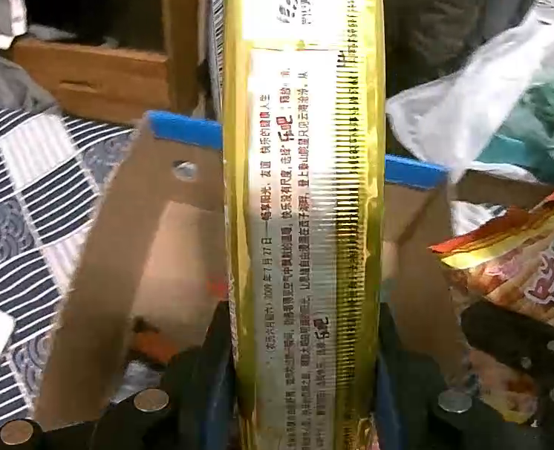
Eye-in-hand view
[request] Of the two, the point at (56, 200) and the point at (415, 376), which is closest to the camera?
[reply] the point at (415, 376)
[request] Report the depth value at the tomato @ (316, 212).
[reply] I can't see the tomato here.
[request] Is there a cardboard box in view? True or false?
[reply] true
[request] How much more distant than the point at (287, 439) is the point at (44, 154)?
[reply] 0.318 m
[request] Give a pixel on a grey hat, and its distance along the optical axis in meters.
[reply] I'd need a view that shows the grey hat, and this one doesn't.
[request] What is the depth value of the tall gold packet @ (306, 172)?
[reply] 0.086 m
